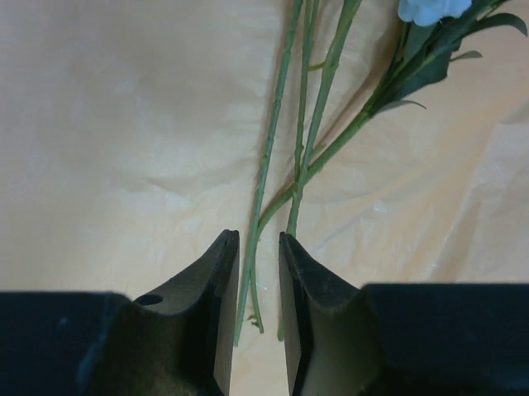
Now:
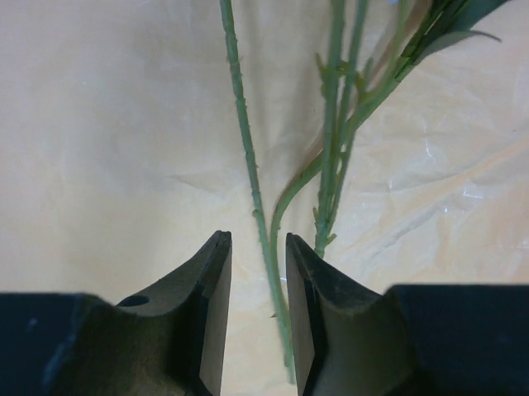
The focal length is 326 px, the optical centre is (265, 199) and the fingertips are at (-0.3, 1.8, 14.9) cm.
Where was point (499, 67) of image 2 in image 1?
[405, 121]
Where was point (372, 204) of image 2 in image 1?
[311, 213]
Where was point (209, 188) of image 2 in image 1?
[179, 191]
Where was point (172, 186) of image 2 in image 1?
[144, 187]
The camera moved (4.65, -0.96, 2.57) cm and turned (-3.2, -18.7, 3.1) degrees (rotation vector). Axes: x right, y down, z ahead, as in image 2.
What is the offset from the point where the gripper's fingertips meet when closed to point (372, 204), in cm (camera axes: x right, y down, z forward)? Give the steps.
Match in image 1: (311, 213)
Lens distortion: small
With the camera's turn undone = (311, 213) rotated by (3.2, 18.7, -3.1) degrees = (429, 189)
Disparity in x = 429 − 372 = 57 px
Pixels from centre = 429 − 265 = 164 px
Depth = (focal length × move right − pixels from centre × move ahead) ÷ disparity = (326 × 4.65 − 164 × 2.57) ÷ 57 = (1515.9 − 421.48) ÷ 57 = 1094.42 ÷ 57 = 19.2 cm
Right of the camera = (x − centre x) × depth ÷ focal length = (372 − 265) × 19.2 ÷ 326 = 6.3 cm
Down from the camera = (y − centre y) × depth ÷ focal length = (204 − 199) × 19.2 ÷ 326 = 0.3 cm
From the fingertips = (right, down, depth) − fingertips = (6.3, 0.3, 19.2) − (-0.3, 1.8, 14.9) = (6.6, -1.5, 4.3) cm
Would closing now pinch that exact spot? no
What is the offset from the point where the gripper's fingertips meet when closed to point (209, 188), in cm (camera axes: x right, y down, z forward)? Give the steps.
Match in image 1: (179, 191)
Lens distortion: small
With the camera's turn undone = (179, 191) rotated by (3.2, 18.7, -3.1) degrees = (286, 175)
Disparity in x = 286 − 209 = 77 px
Pixels from centre = 286 − 265 = 21 px
Depth = (focal length × move right − pixels from centre × move ahead) ÷ disparity = (326 × 4.65 − 21 × 2.57) ÷ 77 = (1515.9 − 53.97) ÷ 77 = 1461.93 ÷ 77 = 19.0 cm
Right of the camera = (x − centre x) × depth ÷ focal length = (209 − 265) × 19.0 ÷ 326 = -3.3 cm
Down from the camera = (y − centre y) × depth ÷ focal length = (188 − 199) × 19.0 ÷ 326 = -0.6 cm
From the fingertips = (right, down, depth) − fingertips = (-3.3, -0.6, 19.0) − (-0.3, 1.8, 14.9) = (-3.0, -2.4, 4.1) cm
Would closing now pinch that exact spot? no
